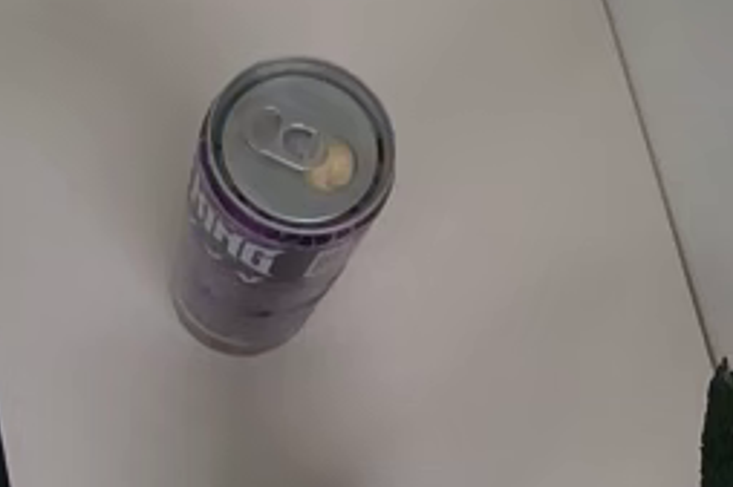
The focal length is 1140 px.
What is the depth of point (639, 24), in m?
0.523
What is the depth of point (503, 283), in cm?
49.4
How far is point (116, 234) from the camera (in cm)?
45.7
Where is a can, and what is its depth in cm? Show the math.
Position in the image: (295, 148)
Edges: (188, 189), (369, 225)
Size in the image = sqrt((369 - 188)^2 + (225 - 189)^2) = 185 px
Real size: about 5.4 cm
Distance = focal length * real size / size in the image = 1140 * 5.4 / 185 = 33.3 cm
